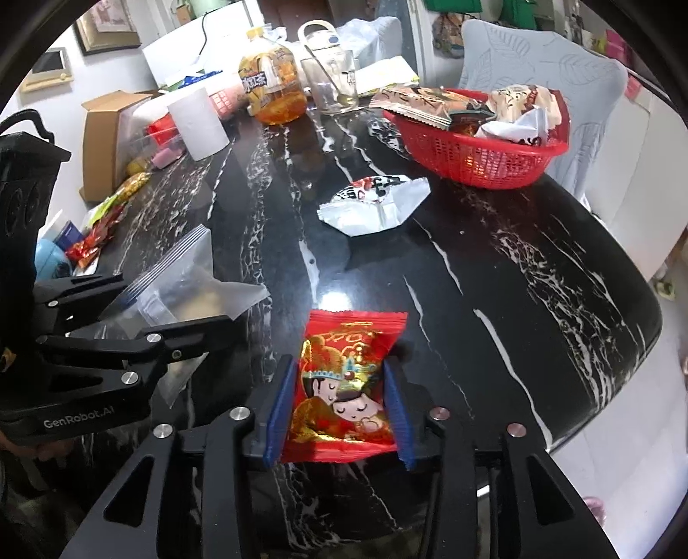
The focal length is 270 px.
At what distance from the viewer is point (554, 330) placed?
117 mm

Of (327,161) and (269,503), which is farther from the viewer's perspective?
(327,161)

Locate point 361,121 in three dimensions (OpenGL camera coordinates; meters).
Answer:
(0.034, 0.253, -0.328)

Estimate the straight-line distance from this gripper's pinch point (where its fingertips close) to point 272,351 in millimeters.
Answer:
44

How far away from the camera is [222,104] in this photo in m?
0.49

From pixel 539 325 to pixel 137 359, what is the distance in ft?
0.67

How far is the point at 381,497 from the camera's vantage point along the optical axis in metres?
0.09

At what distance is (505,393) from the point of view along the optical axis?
10.7cm

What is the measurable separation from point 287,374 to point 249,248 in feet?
0.45

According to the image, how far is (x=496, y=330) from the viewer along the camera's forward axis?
0.13 meters

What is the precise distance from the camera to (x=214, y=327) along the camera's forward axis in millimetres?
126

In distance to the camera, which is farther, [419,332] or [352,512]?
[419,332]

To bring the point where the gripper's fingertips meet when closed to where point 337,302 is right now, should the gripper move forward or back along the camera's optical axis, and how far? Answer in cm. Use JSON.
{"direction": "forward", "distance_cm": 2.9}

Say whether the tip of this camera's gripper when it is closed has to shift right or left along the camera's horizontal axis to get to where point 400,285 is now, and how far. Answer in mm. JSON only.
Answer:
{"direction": "right", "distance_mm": 36}

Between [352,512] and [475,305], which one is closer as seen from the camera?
[352,512]

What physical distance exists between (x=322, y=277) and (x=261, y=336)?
0.05 metres

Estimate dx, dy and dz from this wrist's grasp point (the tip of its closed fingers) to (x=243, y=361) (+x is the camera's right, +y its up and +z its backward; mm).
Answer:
(-58, -4, -19)

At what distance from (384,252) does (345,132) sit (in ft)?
0.77

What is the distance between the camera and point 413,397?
85mm

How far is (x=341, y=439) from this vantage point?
0.304 ft

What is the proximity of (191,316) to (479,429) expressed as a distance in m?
0.14

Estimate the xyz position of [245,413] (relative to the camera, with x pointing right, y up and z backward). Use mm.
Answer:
(-29, -38, -75)

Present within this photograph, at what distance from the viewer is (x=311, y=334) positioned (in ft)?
0.41

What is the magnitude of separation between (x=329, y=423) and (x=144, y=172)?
62.6 cm

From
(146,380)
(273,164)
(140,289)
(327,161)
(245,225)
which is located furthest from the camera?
(273,164)

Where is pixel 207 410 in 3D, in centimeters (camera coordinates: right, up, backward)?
(-7.8, -7.0, -13.3)

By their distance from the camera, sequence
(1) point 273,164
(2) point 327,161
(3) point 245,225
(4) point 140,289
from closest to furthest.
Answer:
(4) point 140,289 → (3) point 245,225 → (2) point 327,161 → (1) point 273,164
